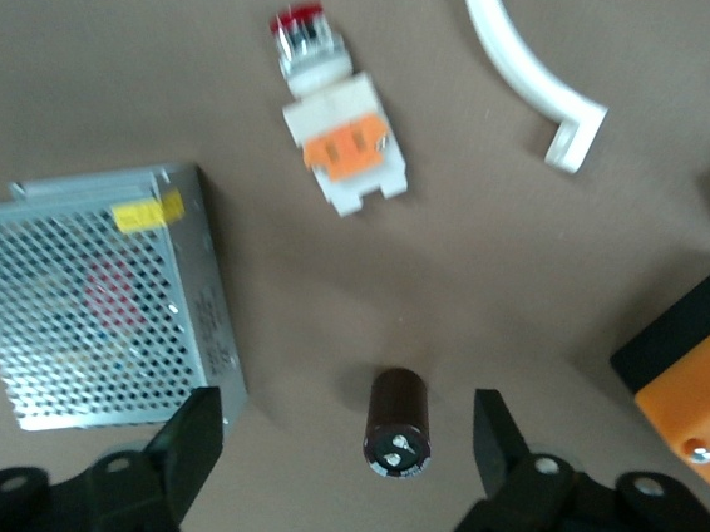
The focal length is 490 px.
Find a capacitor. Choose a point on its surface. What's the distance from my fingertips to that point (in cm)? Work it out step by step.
Where the fingertips would meet: pixel (347, 421), depth ≈ 16.4 cm
Capacitor: pixel (397, 429), depth ≈ 20.4 cm
Ahead = object depth - fingertip depth = 20.4 - 16.4 = 4.0 cm
Right of the fingertips ≈ 1.8 cm
Down from the fingertips ≈ 1.9 cm
Total distance = √(ahead² + right² + down²) = √(4.0² + 1.8² + 1.9²) = 4.8 cm
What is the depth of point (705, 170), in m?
0.21
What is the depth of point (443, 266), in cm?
23.2
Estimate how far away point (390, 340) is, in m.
0.24
